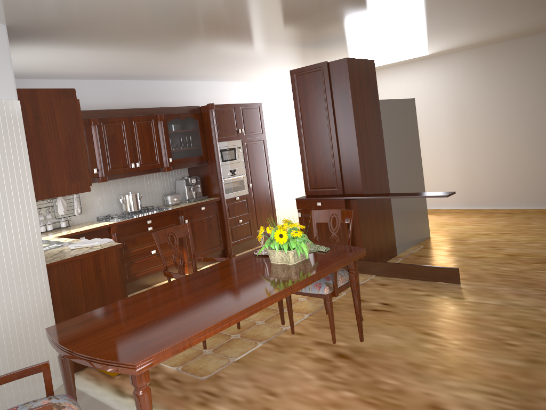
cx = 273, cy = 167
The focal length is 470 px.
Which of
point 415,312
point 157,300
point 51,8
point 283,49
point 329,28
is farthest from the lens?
point 283,49

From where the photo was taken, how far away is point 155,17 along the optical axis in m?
3.40

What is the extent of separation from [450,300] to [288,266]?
1869 mm

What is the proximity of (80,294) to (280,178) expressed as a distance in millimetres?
4851

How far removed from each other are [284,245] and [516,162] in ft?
18.3

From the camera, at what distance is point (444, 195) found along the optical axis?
4075 millimetres

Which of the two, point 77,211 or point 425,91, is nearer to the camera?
point 77,211

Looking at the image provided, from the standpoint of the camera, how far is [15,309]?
288 cm

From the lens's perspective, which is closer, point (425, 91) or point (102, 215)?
point (102, 215)

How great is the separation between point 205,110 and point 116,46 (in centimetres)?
210

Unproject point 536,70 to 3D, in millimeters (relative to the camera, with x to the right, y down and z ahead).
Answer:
(3690, -1359, 6610)

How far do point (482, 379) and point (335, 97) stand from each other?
300cm

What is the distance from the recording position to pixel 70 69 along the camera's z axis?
189 inches

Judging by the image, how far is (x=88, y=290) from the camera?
11.4ft

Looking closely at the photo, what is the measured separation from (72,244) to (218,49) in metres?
2.34

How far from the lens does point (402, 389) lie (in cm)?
262

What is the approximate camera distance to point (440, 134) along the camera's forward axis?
7617mm

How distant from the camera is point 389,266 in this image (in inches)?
180

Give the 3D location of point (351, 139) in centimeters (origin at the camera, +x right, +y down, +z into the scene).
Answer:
(81, -29, 483)

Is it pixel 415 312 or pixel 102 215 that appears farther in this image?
pixel 102 215

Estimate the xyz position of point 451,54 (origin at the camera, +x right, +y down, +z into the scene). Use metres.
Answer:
(2.78, -1.75, 7.35)

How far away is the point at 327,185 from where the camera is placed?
507 centimetres

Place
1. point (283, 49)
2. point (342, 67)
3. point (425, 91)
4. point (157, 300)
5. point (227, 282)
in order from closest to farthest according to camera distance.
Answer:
point (157, 300)
point (227, 282)
point (342, 67)
point (283, 49)
point (425, 91)
